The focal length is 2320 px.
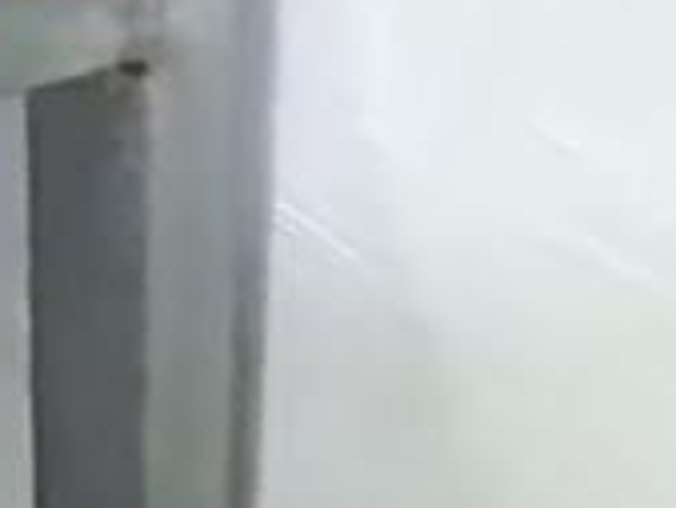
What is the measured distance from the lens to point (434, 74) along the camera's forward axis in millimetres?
1053

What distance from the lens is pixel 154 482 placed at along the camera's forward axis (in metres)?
1.081

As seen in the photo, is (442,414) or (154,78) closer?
(154,78)

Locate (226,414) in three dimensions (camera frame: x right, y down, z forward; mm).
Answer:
(-51, 73, 1080)

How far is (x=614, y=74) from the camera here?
41.51 inches

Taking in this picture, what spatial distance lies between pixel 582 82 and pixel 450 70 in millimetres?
61

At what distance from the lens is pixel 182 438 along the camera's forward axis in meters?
1.067

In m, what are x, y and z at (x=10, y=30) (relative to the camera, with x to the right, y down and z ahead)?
(-0.127, -0.088, 0.918)

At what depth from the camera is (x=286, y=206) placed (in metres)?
1.050

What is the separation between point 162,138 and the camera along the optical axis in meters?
0.979

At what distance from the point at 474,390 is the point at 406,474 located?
0.174ft

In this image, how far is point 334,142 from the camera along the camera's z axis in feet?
3.444

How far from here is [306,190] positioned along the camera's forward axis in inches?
41.28

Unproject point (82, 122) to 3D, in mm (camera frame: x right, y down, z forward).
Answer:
(-111, -58, 1026)

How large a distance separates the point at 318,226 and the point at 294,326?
48 millimetres

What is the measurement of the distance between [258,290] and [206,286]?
31mm

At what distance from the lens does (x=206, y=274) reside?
1.032 m

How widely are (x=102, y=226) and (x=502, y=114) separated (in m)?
0.189

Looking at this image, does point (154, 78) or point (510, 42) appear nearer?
point (154, 78)

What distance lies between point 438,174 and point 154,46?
16.2 centimetres
